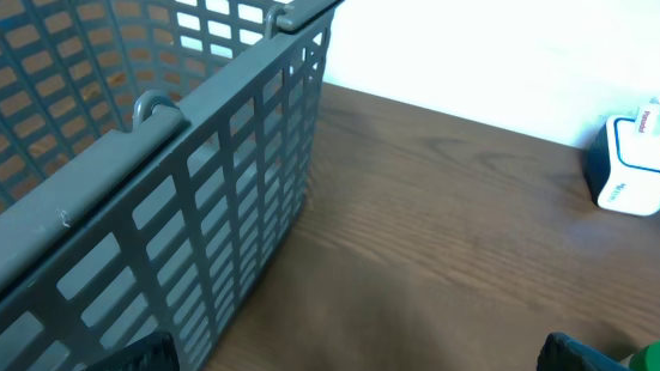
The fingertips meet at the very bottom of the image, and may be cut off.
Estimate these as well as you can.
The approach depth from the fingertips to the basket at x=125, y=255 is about 6.0 cm.
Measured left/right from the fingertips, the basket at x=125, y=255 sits 9.1 cm left.
